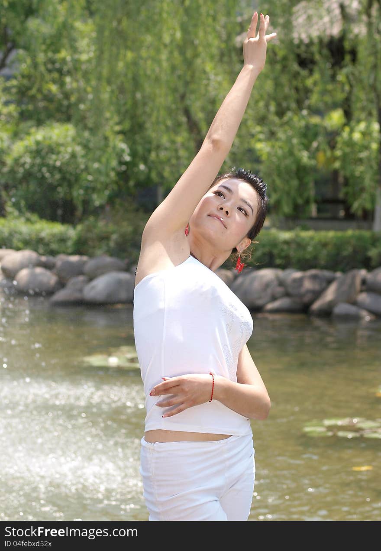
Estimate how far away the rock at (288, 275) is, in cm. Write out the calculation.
Endpoints: (296, 269), (282, 285)
True size ~ 29.5 cm
Apparent size = sqrt((296 - 282)**2 + (285 - 269)**2) = 21 px
Focal length ~ 760 px
Distance = focal length * true size / apparent size = 760 * 29.5 / 21 = 1067.6 cm
